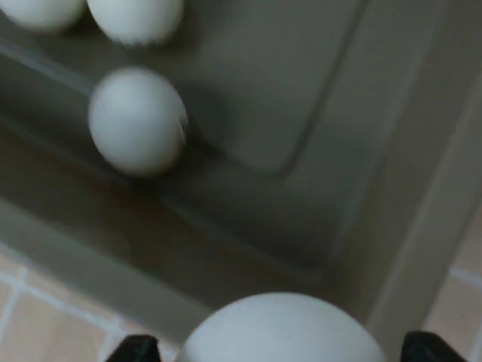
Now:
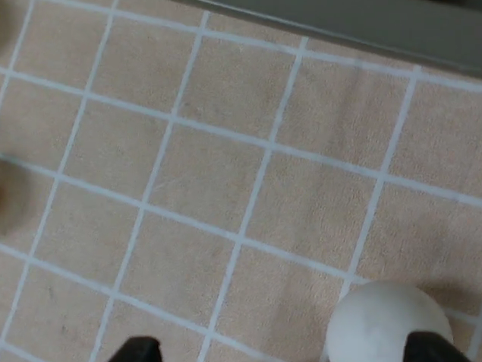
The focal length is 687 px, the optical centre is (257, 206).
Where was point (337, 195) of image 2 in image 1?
[75, 339]
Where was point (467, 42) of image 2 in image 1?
[150, 306]
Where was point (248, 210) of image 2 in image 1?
out of view
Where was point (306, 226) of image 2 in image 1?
out of view
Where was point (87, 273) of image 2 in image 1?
out of view
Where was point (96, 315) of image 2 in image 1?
out of view
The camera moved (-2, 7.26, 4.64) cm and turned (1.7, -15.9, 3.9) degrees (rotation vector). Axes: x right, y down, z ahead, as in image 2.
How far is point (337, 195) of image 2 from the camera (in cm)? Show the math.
Match in image 1: (75, 339)
Lens distortion: small
Corrected for the turn = (75, 339) rotated by (-1.7, 15.9, -3.9) degrees = (279, 361)
Parallax in y = 361 - 195 = 166 px
Pixels from centre = 361 - 206 = 155 px
Depth = (focal length * move down - pixels from centre * move ahead) / parallax = (687 * 7.26 - 155 * 4.64) / 166 = (4987.62 - 719.2) / 166 = 4268.42 / 166 = 25.7 cm
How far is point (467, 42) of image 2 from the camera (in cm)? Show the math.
Match in image 1: (150, 306)
Lens distortion: small
Corrected for the turn = (150, 306) rotated by (-1.7, 15.9, -3.9) degrees = (350, 327)
Parallax in y = 327 - 42 = 285 px
Pixels from centre = 327 - 206 = 121 px
Depth = (focal length * move down - pixels from centre * move ahead) / parallax = (687 * 7.26 - 121 * 4.64) / 285 = (4987.62 - 561.44) / 285 = 4426.18 / 285 = 15.5 cm
